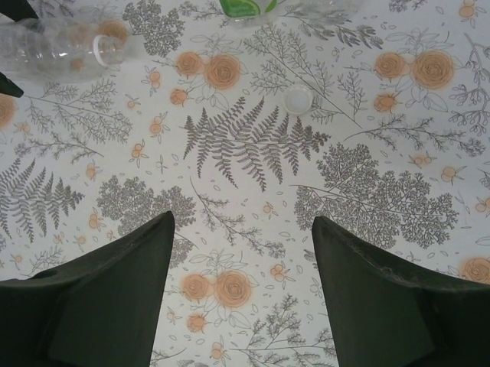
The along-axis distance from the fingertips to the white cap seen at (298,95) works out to 7in.
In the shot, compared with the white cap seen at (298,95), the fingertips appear lower.
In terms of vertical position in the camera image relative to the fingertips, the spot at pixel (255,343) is further down.
